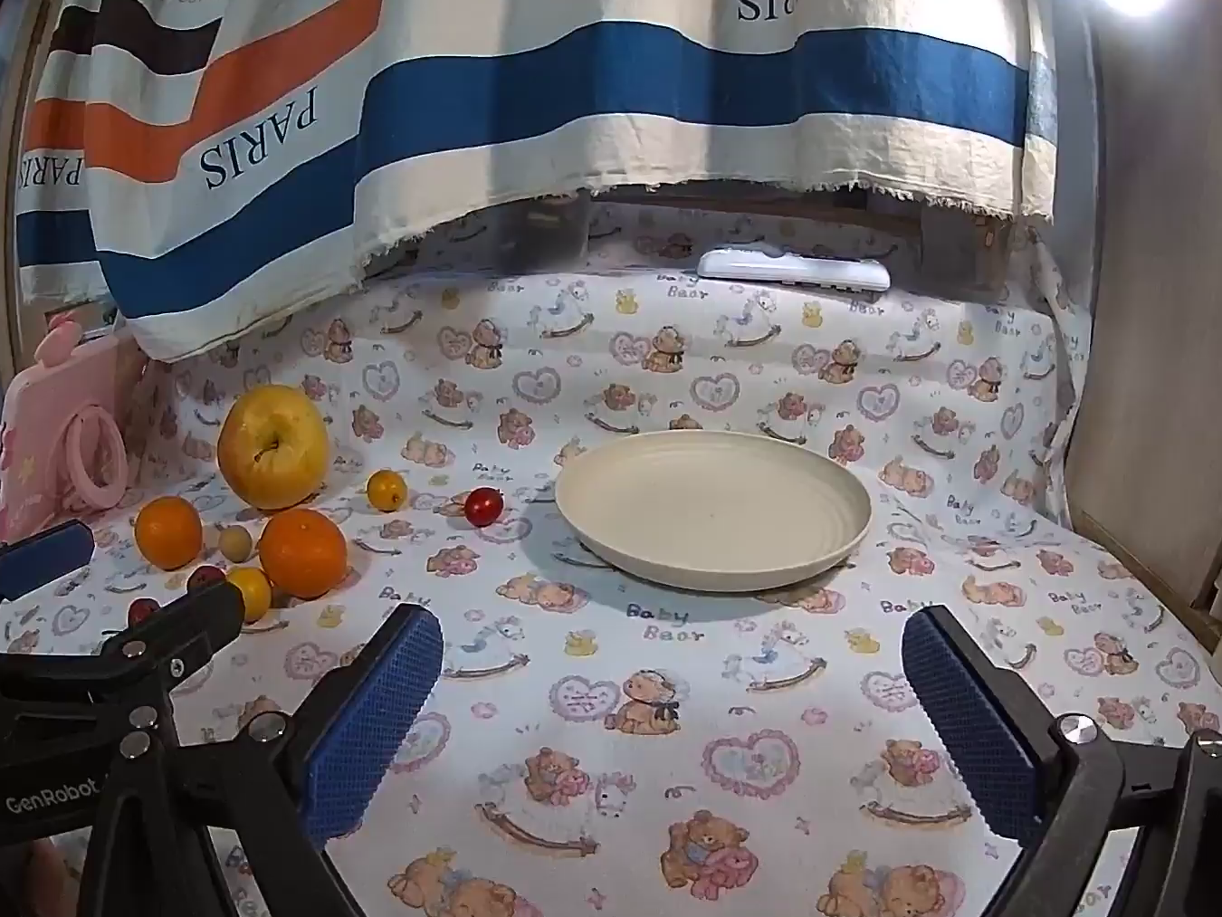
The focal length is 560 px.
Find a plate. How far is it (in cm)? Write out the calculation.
Pixel: (685, 509)
Opposite edges: (557, 503), (869, 519)
Span in pixels = √((869 − 557)² + (519 − 503)²) = 312 px
Physical span ≈ 18.7 cm
Distance = focal length × physical span / span in pixels = 560 × 18.7 / 312 = 33.6 cm
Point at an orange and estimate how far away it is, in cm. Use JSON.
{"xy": [303, 549], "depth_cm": 23.5}
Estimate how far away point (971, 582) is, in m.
0.30
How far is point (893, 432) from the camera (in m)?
0.43
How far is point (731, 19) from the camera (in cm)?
34.4
